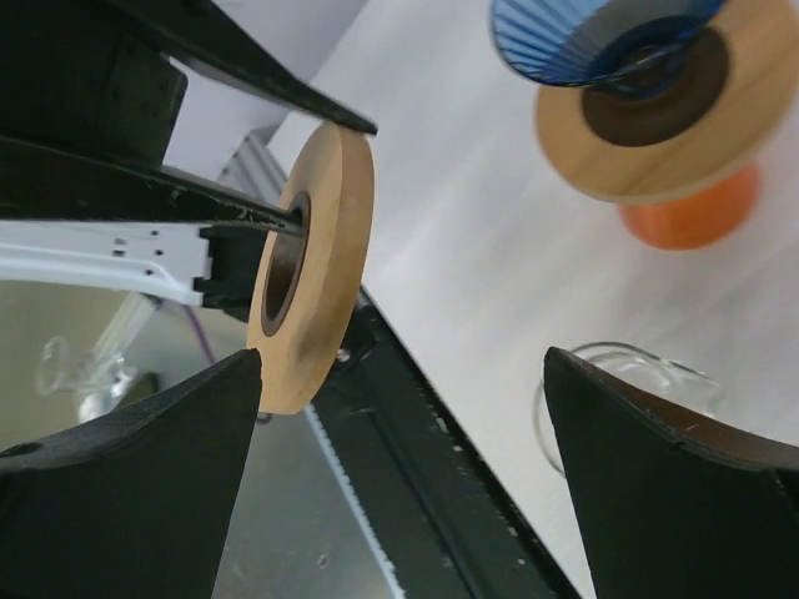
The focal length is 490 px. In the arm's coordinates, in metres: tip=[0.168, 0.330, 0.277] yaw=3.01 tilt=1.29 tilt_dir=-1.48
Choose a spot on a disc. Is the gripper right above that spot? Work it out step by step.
Disc: at (308, 275)
Spot straight below the gripper: (623, 417)
Offset right in the image ≈ -0.029 m
Offset up in the image ≈ 0.030 m
Image right, in the arm's axes = (cos(yaw), sin(yaw)) = (cos(3.01), sin(3.01)) = (-0.991, 0.131)
Image up, in the arm's axes = (-sin(yaw), cos(yaw)) = (-0.131, -0.991)
Move = offset right · image right + offset up · image up = -0.029 · (-0.991, 0.131) + 0.030 · (-0.131, -0.991) = (0.025, -0.034) m
Target = tip + move = (0.168, 0.330) + (0.025, -0.034) = (0.193, 0.296) m
Distance to move = √(0.025² + (-0.034)²) = 0.042 m
Lined up (within 0.02 m)? 0.042 ≥ 0.02, so no
